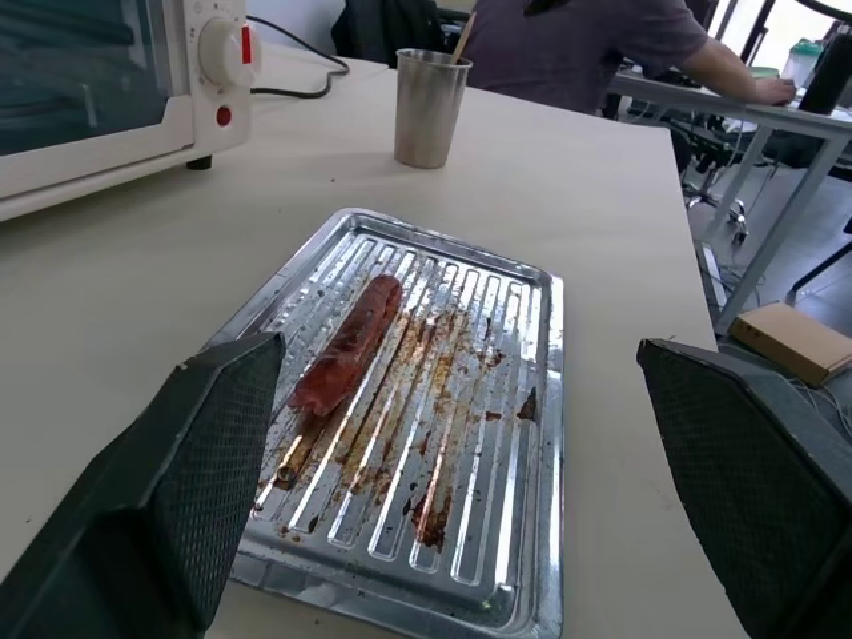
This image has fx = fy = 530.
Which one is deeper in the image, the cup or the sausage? The cup
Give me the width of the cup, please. 54 millimeters
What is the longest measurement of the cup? 102 millimeters
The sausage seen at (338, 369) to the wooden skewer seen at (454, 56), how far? 358 millimeters
